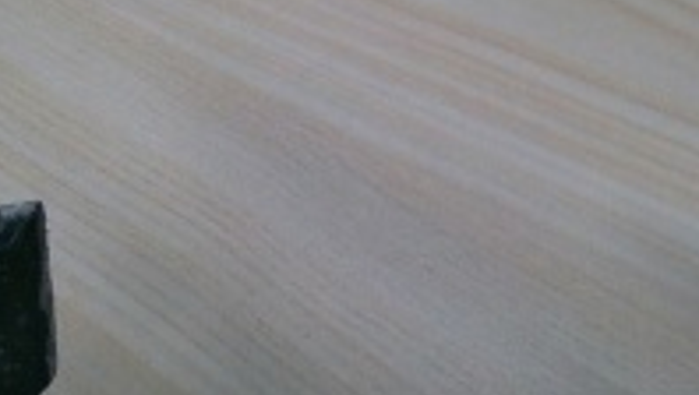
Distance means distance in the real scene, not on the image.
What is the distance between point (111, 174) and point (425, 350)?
0.064 m

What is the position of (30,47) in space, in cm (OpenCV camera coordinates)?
(-6.5, -3.1, 15.4)

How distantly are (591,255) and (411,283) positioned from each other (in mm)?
31

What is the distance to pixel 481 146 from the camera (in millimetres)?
142

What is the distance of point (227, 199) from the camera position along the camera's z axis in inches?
5.32

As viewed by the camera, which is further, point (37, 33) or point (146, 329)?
point (37, 33)

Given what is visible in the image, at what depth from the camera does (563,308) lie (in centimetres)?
12.4

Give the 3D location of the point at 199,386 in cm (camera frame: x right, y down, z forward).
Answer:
(-2.3, 2.8, 11.7)

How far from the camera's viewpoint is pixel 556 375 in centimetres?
11.8

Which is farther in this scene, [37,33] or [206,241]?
[37,33]

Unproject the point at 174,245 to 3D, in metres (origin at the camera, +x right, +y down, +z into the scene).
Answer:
(-0.029, 0.008, 0.130)

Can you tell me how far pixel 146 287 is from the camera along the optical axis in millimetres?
126

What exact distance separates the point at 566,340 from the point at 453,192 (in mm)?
32

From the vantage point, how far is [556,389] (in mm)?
117

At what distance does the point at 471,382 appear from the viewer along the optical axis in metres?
0.118

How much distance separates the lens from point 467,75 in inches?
5.94

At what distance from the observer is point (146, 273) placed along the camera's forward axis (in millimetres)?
127

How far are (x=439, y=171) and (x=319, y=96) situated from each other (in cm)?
2.8

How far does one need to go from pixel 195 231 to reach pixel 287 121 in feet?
0.092

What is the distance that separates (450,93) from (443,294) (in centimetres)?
4.3
